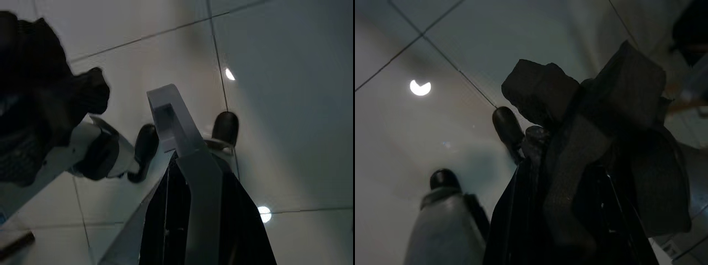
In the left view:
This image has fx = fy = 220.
Operator: Distance of the pale grey folded strip at pixel (171, 118) from the lens? Use metres.
Robot: 0.119 m
Operator: Given point (24, 159) and point (191, 177), return the one closer to the camera.
Robot: Point (191, 177)
Operator: From this vantage point, how far off is point (179, 170)? Use metres.
Robot: 0.082 m
